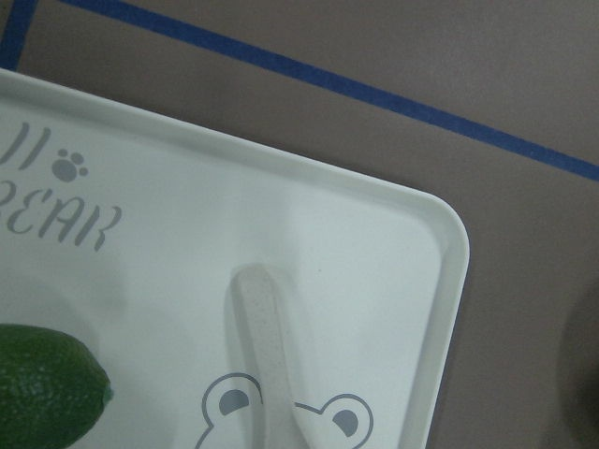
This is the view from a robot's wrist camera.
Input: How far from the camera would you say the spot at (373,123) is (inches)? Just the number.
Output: 9.5
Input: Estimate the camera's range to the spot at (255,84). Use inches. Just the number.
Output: 9.0
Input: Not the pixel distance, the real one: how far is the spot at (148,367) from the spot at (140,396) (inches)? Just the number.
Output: 0.6
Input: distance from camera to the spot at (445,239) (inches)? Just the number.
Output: 9.7
